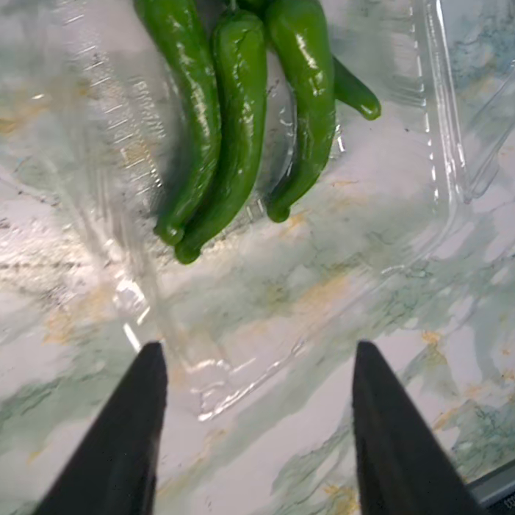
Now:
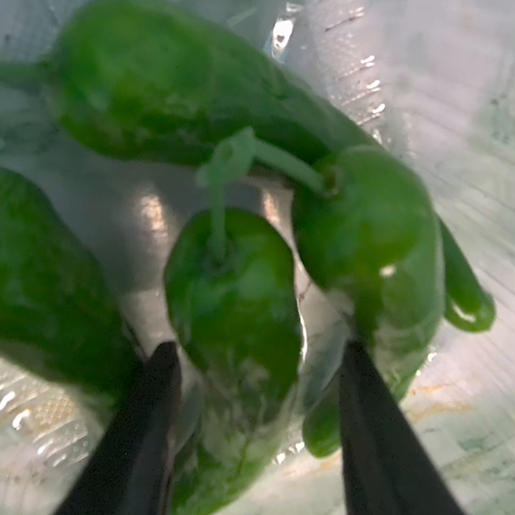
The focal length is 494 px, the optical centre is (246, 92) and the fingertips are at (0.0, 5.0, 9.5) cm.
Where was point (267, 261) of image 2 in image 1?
[252, 22]
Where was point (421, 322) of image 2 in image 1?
[320, 72]
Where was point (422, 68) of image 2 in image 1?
out of view
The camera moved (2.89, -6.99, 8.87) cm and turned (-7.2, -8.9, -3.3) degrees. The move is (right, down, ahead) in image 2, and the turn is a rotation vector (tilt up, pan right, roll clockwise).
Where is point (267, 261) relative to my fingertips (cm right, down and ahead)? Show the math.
Same point in image 1: (252, 22)
Lens distortion: small
Corrected for the turn = (252, 22) rotated by (7.2, 8.9, 3.3) degrees = (337, -42)
Parallax in y = -42 − 261 = -303 px
Pixels from centre = -42 − 92 = -134 px
Depth = (focal length × move down − pixels from centre × move ahead) / parallax = (494 × (-6.99) − (-134) × 8.87) / (-303) = (-3453.06 − (-1188.58)) / (-303) = -2264.48 / (-303) = 7.5 cm
Right of the camera ≈ 0.3 cm
Down from the camera ≈ 2.4 cm
From the fingertips = (right, down, depth) − fingertips = (0.3, 2.4, 7.5) − (0.0, 5.0, 9.5) = (0.3, -2.6, -2.0) cm
Would closing now pinch that exact spot? no
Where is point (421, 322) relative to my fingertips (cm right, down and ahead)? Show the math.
Same point in image 1: (320, 72)
Lens distortion: small
Corrected for the turn = (320, 72) rotated by (7.2, 8.9, 3.3) degrees = (406, 14)
Parallax in y = 14 − 322 = -308 px
Pixels from centre = 14 − 92 = -78 px
Depth = (focal length × move down − pixels from centre × move ahead) / parallax = (494 × (-6.99) − (-78) × 8.87) / (-308) = (-3453.06 − (-691.86)) / (-308) = -2761.2 / (-308) = 9.0 cm
Right of the camera ≈ 3.2 cm
Down from the camera ≈ 3.9 cm
From the fingertips = (right, down, depth) − fingertips = (3.2, 3.9, 9.0) − (0.0, 5.0, 9.5) = (3.2, -1.1, -0.5) cm
Would closing now pinch that exact spot? maybe
